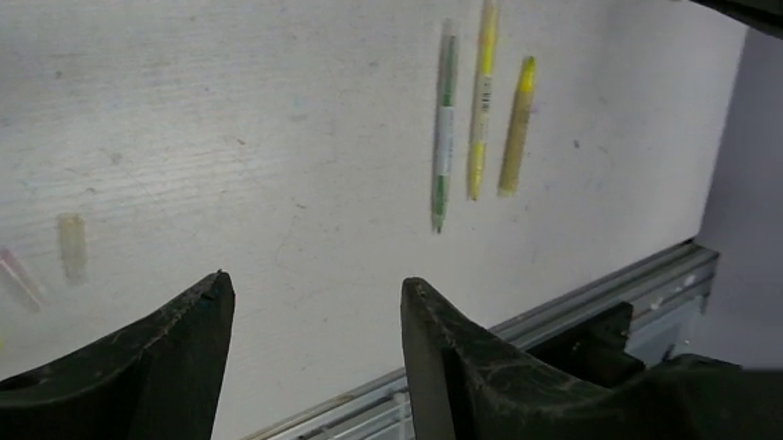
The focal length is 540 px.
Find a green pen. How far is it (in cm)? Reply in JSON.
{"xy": [443, 161], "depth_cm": 37.4}
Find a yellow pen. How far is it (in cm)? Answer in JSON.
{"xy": [491, 2], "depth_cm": 35.8}
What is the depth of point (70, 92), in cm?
24.4
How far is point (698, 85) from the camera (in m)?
0.545
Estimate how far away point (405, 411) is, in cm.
45.6
